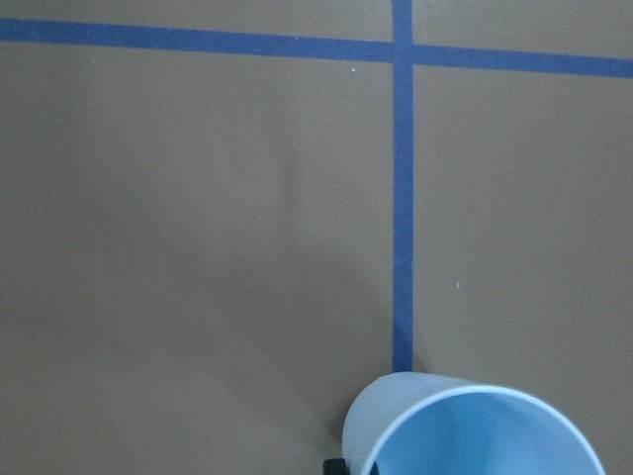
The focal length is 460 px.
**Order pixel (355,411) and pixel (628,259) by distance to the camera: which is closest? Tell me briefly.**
Pixel (355,411), I think.

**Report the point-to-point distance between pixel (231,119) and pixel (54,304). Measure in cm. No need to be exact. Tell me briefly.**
Somewhere around 11 centimeters.

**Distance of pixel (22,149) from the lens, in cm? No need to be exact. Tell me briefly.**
Around 20 centimeters.

